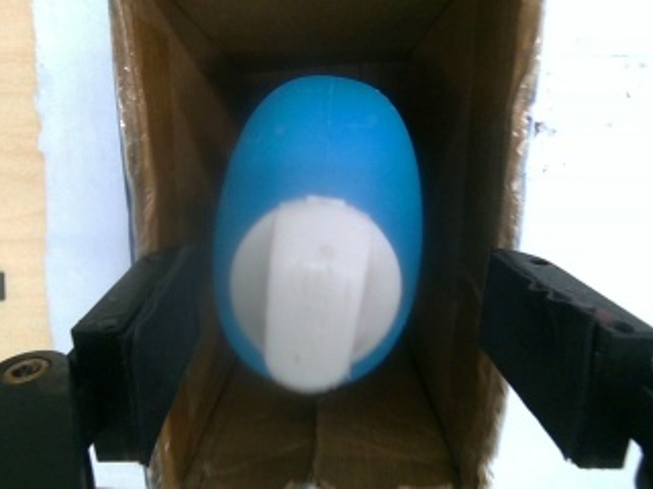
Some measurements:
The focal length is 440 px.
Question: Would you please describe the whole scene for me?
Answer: The view looks down into an open brown cardboard box holding a rounded blue object with a white cap, which looks like a bottle. Two black gripper fingers reach in from the left and right edges. Around the box are white surfaces, with a strip of light wood at the far left.

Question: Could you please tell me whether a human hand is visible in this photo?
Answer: No, there isn't one.

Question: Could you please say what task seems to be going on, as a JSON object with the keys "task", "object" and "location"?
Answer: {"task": "picking up or placing an item", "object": "blue bottle-like item with a white cap", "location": "open cardboard box"}

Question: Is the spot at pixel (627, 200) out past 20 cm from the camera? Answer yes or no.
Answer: Yes

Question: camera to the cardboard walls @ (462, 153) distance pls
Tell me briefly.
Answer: About 14.1 cm from the camera.

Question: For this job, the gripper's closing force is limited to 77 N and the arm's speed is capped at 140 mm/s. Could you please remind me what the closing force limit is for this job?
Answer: The closing force is limited to 77 N.

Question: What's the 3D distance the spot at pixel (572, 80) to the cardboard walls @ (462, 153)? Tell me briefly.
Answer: roughly 17.3 cm

